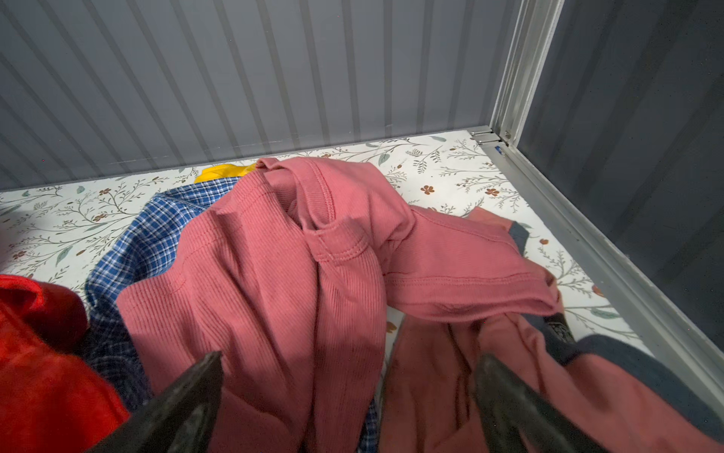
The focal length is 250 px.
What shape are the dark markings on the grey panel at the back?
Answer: Long, straight stripes
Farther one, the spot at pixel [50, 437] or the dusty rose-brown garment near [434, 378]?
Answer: the dusty rose-brown garment near [434, 378]
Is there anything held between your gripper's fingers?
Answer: No, the blurry dark fingers are apart and nothing appears to be held between them.
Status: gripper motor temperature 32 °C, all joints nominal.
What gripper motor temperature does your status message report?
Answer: The status message reports a gripper motor temperature of 32 °C.
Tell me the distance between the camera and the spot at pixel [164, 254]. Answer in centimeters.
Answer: 18.6 centimetres
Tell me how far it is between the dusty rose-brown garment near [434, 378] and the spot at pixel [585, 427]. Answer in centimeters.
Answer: 8.1 centimetres
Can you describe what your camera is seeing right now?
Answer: Several crumpled pieces of fabric in pink, dusty rose, red and blue plaid lie on a white surface with a floral print, with grey panels behind and to the right.
